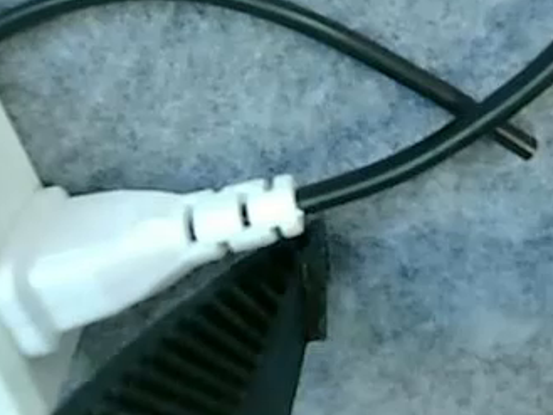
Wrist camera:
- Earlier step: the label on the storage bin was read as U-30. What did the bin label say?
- It said U-30.
- Which is closer to where the photo was taken from, the surface at (414, 365) or the surface at (459, 138)? Answer in JSON.
- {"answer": "surface at (459, 138)"}
- Looking at this photo, what's the depth of the plug at (115, 251) in inches? Answer in JSON.
- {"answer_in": 4.4}
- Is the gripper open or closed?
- I can't tell, because at most a dark ridged part that may belong to the gripper is in view.
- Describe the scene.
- A white plug with a ribbed collar sits at the left, pushed up against a white object. A black cable runs out of it to the right and crosses another stretch of black cable that ends in a cut-looking tip. Below the plug is a dark ridged part, and the background is a mottled blue-grey surface.
